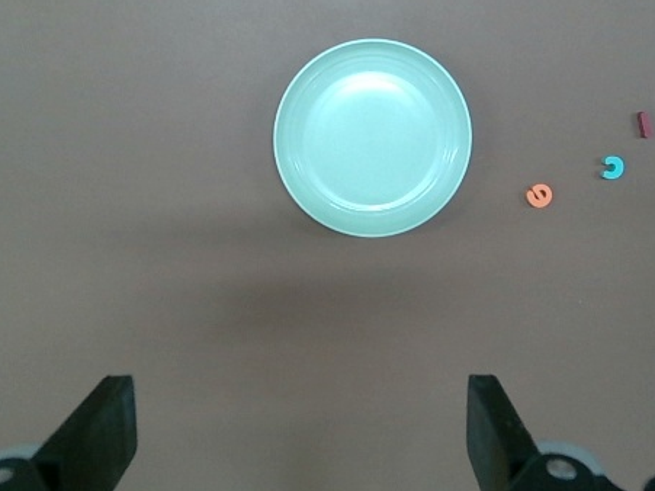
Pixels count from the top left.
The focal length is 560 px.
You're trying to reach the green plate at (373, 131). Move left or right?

right

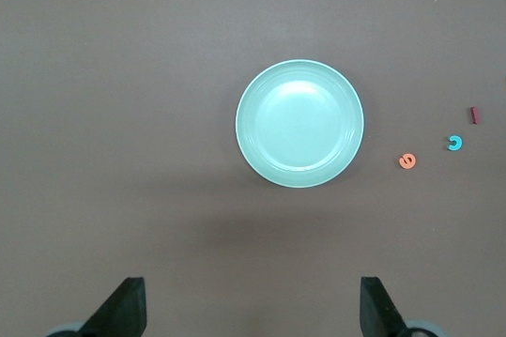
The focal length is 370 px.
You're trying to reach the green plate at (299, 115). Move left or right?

right

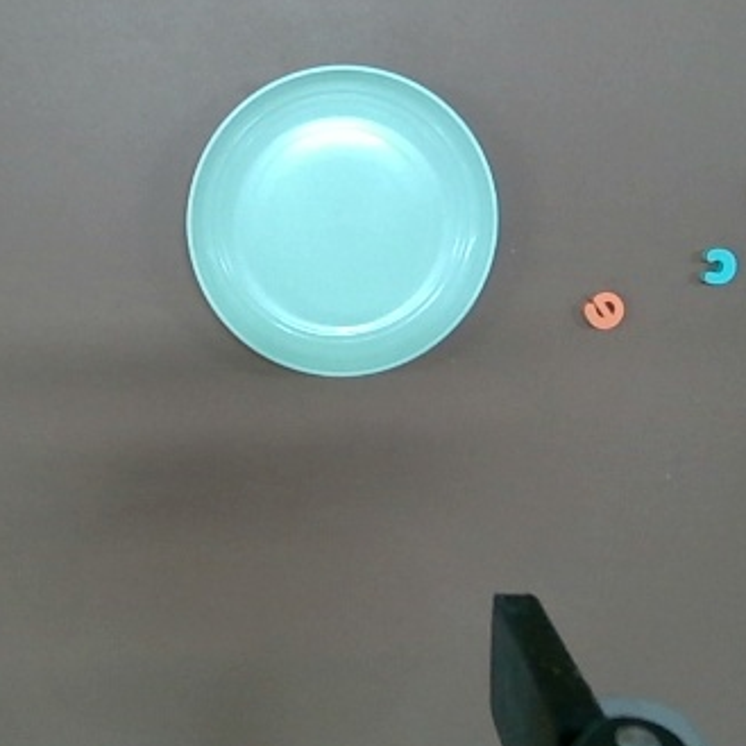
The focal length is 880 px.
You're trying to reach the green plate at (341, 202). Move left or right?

right

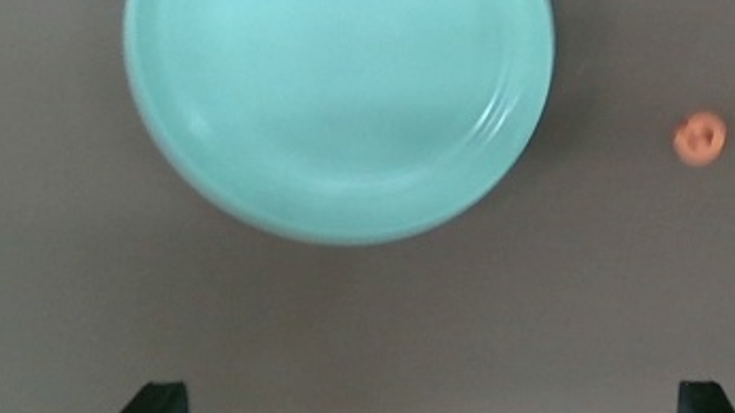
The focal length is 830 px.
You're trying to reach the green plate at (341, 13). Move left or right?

left

